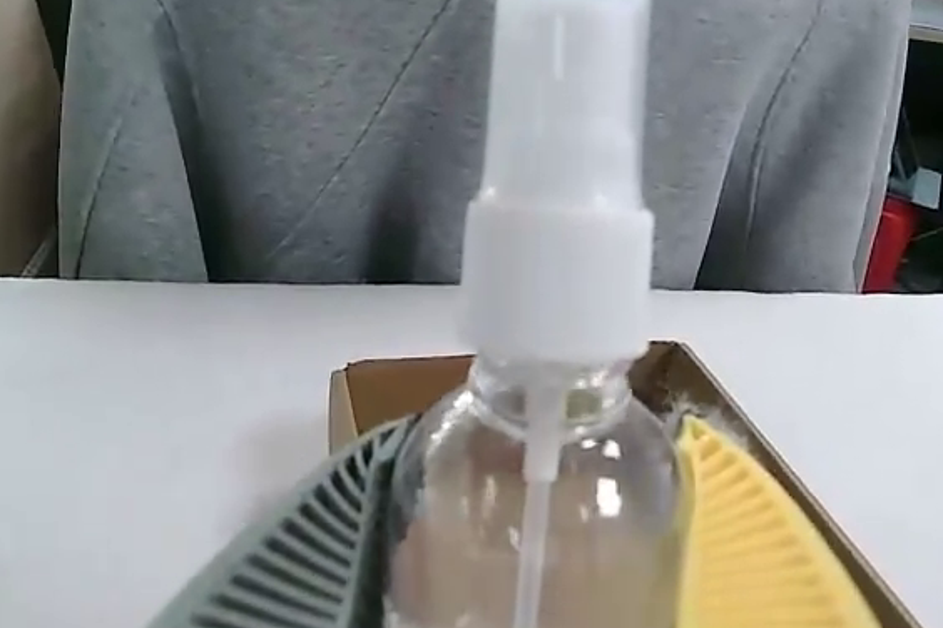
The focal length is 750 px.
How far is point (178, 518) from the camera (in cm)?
29.6
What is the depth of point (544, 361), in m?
0.085
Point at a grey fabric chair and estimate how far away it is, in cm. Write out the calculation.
Position in the image: (306, 101)
Opposite edges: (65, 75), (901, 89)
Size in the image = √((901 − 65)² + (89 − 75)²) = 836 px
True size ≈ 49.5 cm
Depth = focal length × true size ÷ size in the image = 750 × 49.5 ÷ 836 = 44.4 cm
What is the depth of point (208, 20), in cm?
39.7
